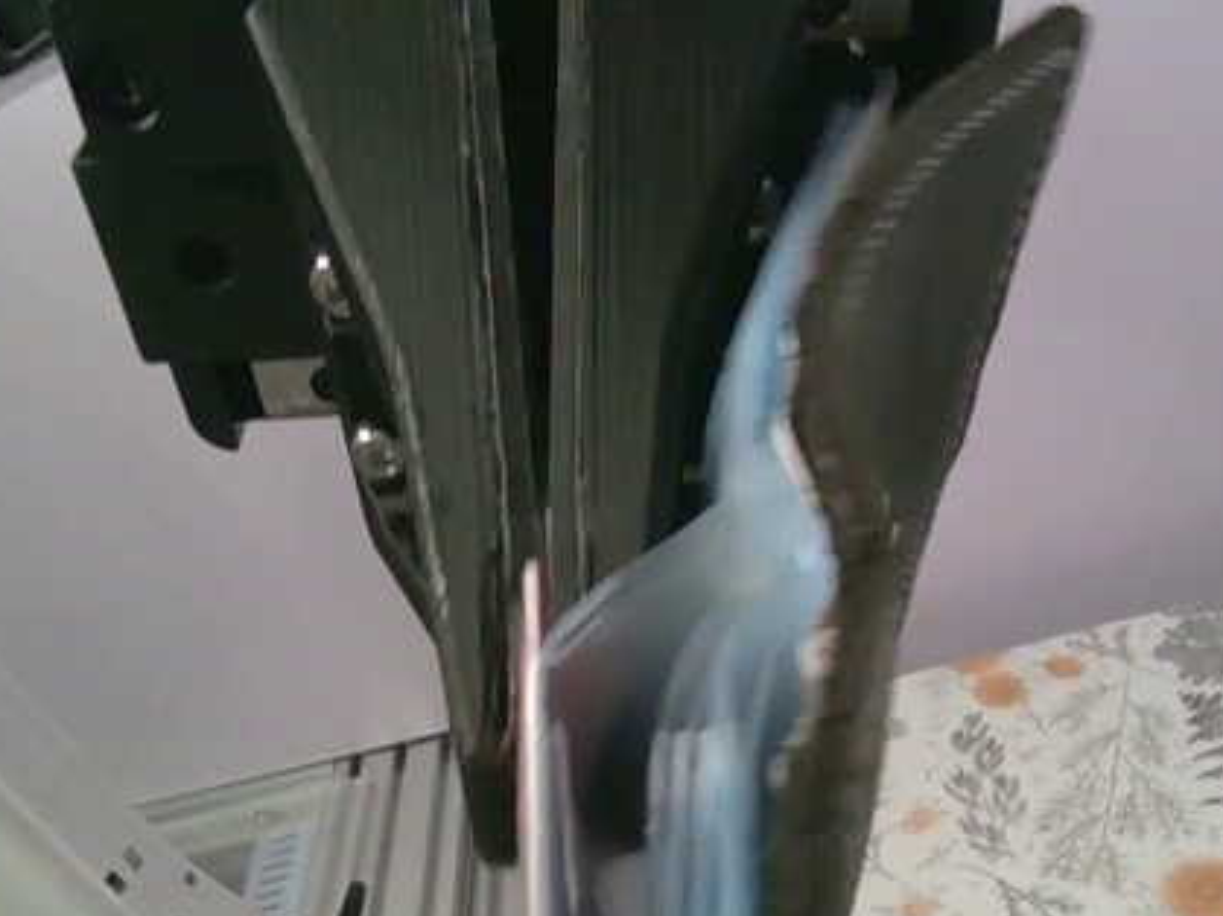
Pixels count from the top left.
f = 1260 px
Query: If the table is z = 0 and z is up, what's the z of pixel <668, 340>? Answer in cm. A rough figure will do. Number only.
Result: 43
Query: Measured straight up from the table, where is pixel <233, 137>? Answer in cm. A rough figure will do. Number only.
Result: 45
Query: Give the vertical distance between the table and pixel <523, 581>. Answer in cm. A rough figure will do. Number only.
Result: 42
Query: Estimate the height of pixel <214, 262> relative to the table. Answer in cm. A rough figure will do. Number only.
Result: 43
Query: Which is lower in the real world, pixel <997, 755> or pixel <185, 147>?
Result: pixel <997, 755>
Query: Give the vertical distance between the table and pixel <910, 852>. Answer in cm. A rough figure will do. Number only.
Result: 0
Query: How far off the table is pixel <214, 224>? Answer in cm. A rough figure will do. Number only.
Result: 44
